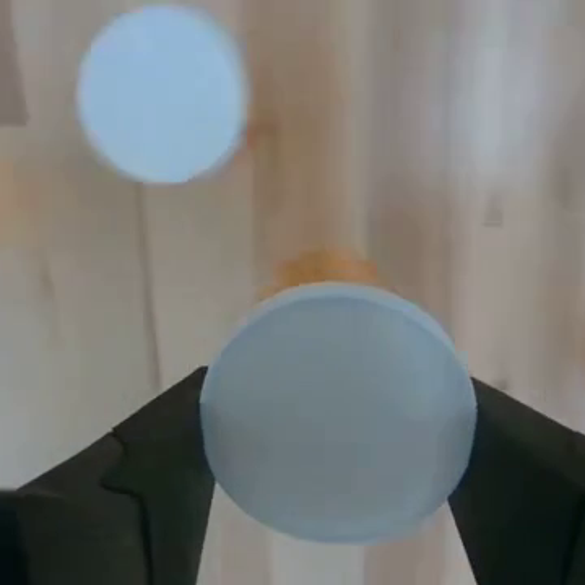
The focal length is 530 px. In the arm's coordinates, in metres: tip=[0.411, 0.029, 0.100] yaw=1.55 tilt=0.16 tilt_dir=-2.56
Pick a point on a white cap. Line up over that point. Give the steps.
White cap: at (338, 431)
Spot straight below the gripper: (326, 385)
Offset right in the picture: about 0.002 m
Offset up in the picture: about 0.003 m
Picture right, in the arm's axes = (cos(yaw), sin(yaw)) = (cos(1.55), sin(1.55)) = (0.021, 1.000)
Picture up, in the arm's axes = (-sin(yaw), cos(yaw)) = (-1.000, 0.021)
Move = offset right * picture right + offset up * picture up = 0.002 * (0.021, 1.000) + 0.003 * (-1.000, 0.021) = (-0.003, 0.002) m
Goal = tip + move = (0.411, 0.029) + (-0.003, 0.002) = (0.408, 0.031) m
Distance to move = sqrt((-0.003)^2 + 0.002^2) = 0.004 m
Lined up before moving (within 0.02 m)? 0.004 < 0.02, so yes
